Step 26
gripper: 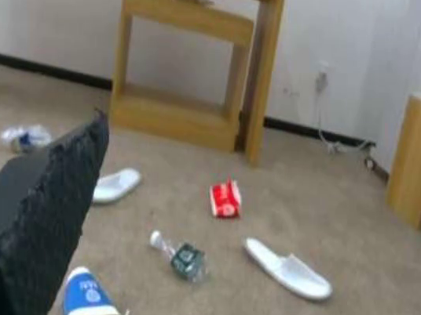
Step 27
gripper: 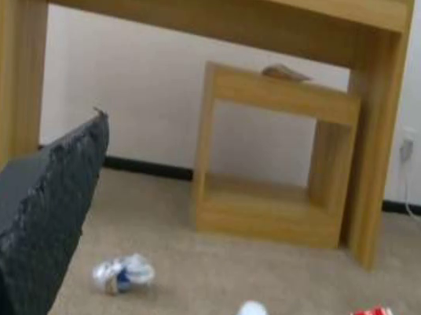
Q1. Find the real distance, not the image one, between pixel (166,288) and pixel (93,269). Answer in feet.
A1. 0.7 ft

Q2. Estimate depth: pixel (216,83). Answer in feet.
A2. 4.5 ft

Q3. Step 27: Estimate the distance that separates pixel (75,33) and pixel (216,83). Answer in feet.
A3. 2.8 ft

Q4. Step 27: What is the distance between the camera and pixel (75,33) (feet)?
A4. 6.0 ft

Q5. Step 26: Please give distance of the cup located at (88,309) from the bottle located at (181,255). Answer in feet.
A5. 0.9 ft

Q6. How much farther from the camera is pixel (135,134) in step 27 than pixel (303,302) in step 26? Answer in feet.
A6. 3.0 ft

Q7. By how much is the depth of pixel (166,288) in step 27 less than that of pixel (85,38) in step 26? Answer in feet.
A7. 3.5 ft

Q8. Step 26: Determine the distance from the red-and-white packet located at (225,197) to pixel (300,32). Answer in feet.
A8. 4.1 ft

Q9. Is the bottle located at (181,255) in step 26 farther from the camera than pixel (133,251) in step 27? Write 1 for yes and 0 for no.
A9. 0

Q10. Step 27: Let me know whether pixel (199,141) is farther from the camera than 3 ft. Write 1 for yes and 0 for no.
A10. 1

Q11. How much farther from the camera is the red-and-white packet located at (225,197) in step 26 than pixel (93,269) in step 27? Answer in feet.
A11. 0.9 ft

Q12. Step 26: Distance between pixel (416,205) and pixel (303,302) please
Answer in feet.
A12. 2.9 ft

